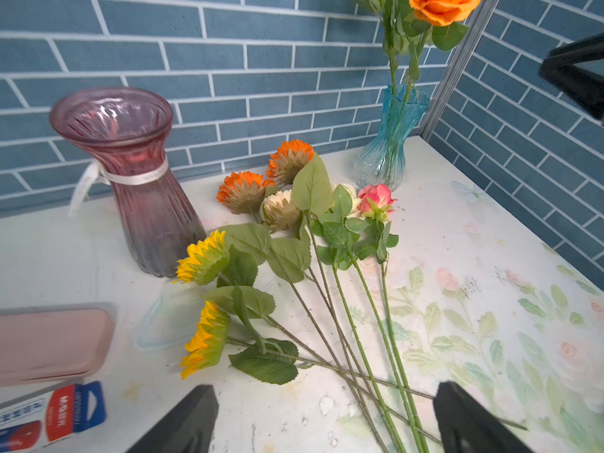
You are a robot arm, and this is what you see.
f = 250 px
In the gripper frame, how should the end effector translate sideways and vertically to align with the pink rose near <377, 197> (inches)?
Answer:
In the end effector's frame, pointing the fingers straight at the pink rose near <377, 197> calls for a shift of 4.0 inches right and 2.5 inches down.
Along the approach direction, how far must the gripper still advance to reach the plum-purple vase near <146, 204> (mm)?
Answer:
The forward distance from the fingertips along the tool axis to the plum-purple vase near <146, 204> is 221 millimeters.
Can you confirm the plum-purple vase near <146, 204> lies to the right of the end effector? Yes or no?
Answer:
no
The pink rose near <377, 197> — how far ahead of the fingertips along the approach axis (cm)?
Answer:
Depth-wise, along the approach, the pink rose near <377, 197> lies in front of the fingers by 41.6 centimeters.
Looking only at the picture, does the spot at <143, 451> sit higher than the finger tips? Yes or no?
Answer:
No.
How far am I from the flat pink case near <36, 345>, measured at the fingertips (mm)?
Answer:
The Euclidean distance from the gripper fingertips to the flat pink case near <36, 345> is 374 millimeters.
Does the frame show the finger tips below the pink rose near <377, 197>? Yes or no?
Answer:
Yes.
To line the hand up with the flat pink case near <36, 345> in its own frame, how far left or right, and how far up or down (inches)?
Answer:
In the gripper's frame, pointing the fingers straight at the flat pink case near <36, 345> calls for a shift of 12.6 inches left and 5.2 inches down.
